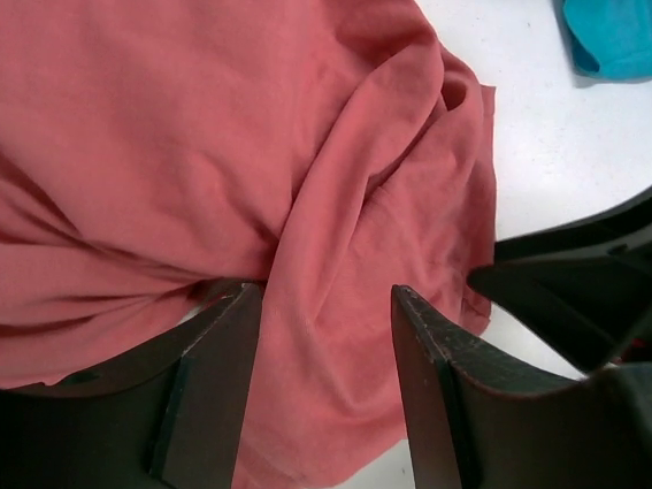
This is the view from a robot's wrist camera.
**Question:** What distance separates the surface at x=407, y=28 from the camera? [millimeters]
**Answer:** 244 mm

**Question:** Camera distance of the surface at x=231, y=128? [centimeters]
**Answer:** 19.9 cm

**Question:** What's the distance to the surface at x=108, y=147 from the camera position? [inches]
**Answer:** 7.8 in

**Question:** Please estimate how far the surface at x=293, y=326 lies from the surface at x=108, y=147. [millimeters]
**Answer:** 112 mm

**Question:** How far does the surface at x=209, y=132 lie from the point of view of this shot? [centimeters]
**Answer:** 19.9 cm

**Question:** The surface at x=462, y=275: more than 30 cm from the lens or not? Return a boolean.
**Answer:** false

